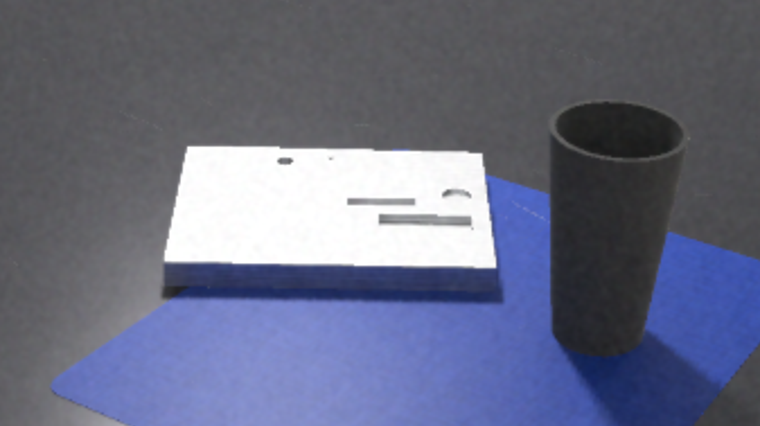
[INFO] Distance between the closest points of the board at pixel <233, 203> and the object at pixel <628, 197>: 4cm
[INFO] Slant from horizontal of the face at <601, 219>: 85 deg
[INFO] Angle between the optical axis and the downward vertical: 61 deg
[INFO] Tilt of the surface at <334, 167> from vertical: 90 deg
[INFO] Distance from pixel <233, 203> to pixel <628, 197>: 24cm
